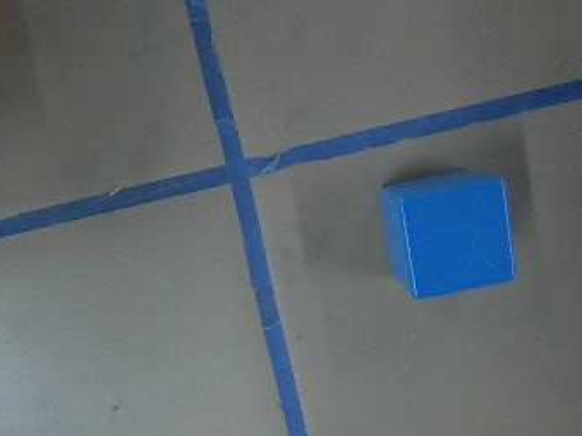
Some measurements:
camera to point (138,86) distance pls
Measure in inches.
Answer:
~15.8 inches
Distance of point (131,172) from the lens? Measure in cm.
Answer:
~40.7 centimetres
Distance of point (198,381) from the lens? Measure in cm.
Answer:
~42.5 centimetres
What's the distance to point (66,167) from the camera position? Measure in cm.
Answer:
~40.4 centimetres
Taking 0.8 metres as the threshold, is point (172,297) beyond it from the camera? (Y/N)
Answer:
N
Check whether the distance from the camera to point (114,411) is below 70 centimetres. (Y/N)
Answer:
Y
